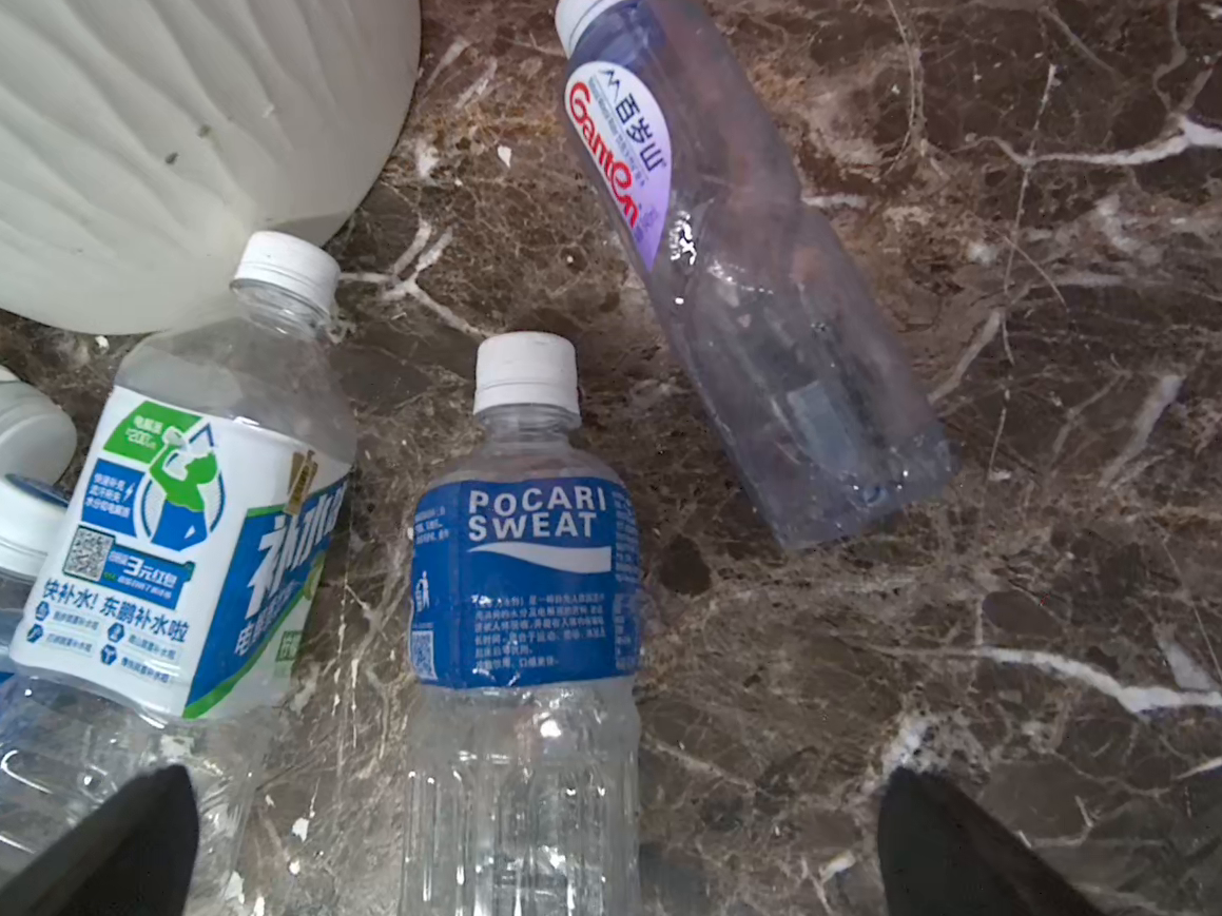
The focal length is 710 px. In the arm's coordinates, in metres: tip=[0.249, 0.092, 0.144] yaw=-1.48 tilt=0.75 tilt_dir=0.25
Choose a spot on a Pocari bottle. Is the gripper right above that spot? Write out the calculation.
Pocari bottle: pixel (522, 726)
Spot straight below the gripper: (572, 728)
Gap right in the picture ~ -0.012 m
Gap up in the picture ~ 0.000 m
Picture right, in the arm's axes = (cos(yaw), sin(yaw)) = (cos(-1.48), sin(-1.48)) = (0.091, -0.996)
Picture up, in the arm's axes = (-sin(yaw), cos(yaw)) = (0.996, 0.091)
Move = gap right * picture right + gap up * picture up = -0.012 * (0.091, -0.996) + 0.000 * (0.996, 0.091) = (-0.001, 0.012) m
Target = tip + move = (0.249, 0.092) + (-0.001, 0.012) = (0.248, 0.104) m
Distance to move = sqrt((-0.001)**2 + 0.012**2) = 0.012 m
Lined up (within 0.02 m)? 0.012 < 0.02, so yes
